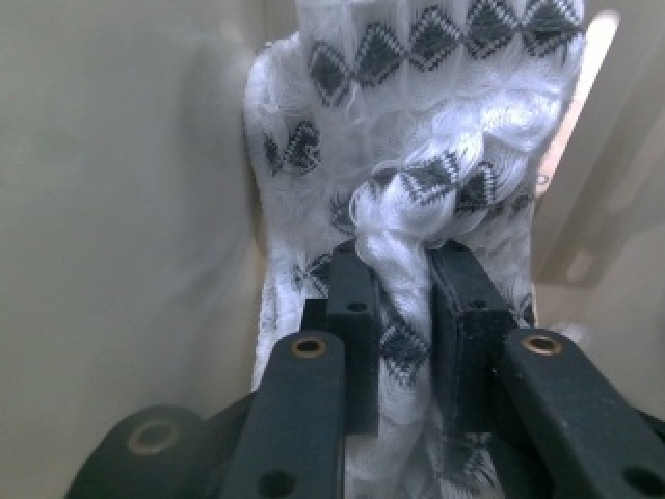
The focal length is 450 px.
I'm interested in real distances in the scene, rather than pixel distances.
What's the straight distance from point 316,383 over to point 470,69? Answer in a sentence.
Answer: Point 470,69 lies at a distance from point 316,383 of about 6.7cm.
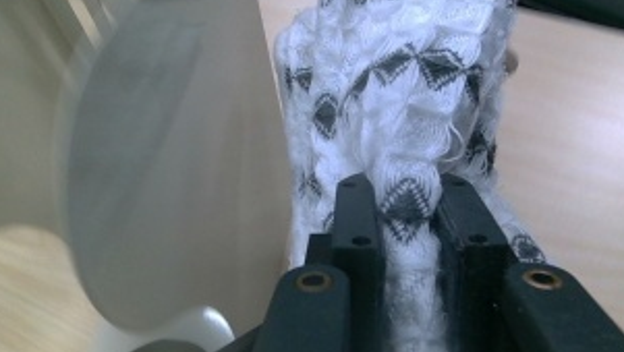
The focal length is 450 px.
What's the straight distance from point 479,297 over to point 448,344? Answer in a sentence.
Answer: Point 448,344 lies at a distance from point 479,297 of about 1.1cm.
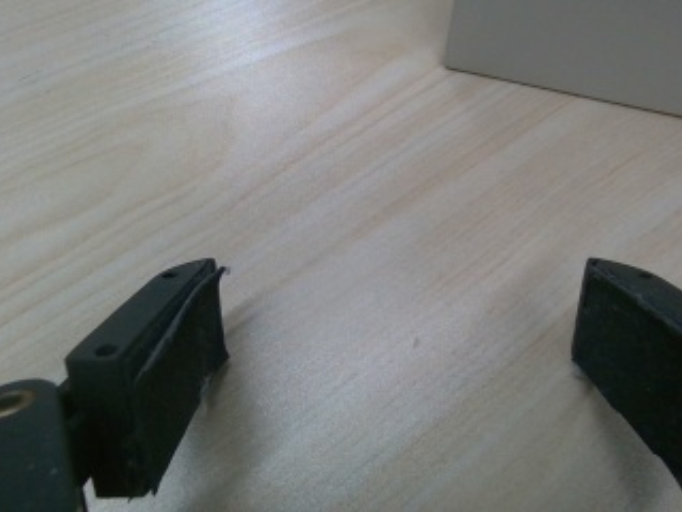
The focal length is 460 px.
What's the straight distance from the wooden table at 327,158 over to point 280,171? Answer in a sentence.
Answer: Point 280,171 lies at a distance from the wooden table at 327,158 of about 1.4cm.
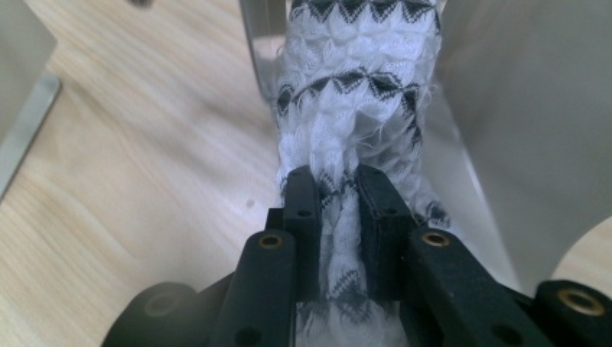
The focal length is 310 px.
What's the straight distance from point 78,46 over to the grey metal rack at 521,130? Answer in a sentence.
Answer: The grey metal rack at 521,130 lies at a distance from point 78,46 of about 24.0cm.
